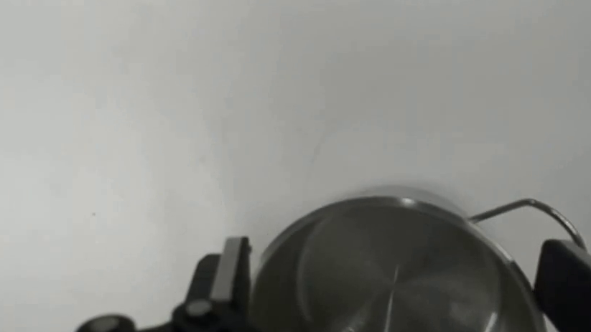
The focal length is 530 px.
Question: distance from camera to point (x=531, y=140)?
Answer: 8.4 in

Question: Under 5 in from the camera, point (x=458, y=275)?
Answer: no

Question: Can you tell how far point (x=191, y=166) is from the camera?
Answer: 9.9 in

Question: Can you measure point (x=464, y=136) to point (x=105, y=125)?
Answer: 6.7 in

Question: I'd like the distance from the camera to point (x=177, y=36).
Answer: 9.8 in

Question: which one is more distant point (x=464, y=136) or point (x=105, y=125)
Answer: point (x=105, y=125)

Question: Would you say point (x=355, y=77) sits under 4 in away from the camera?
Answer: no

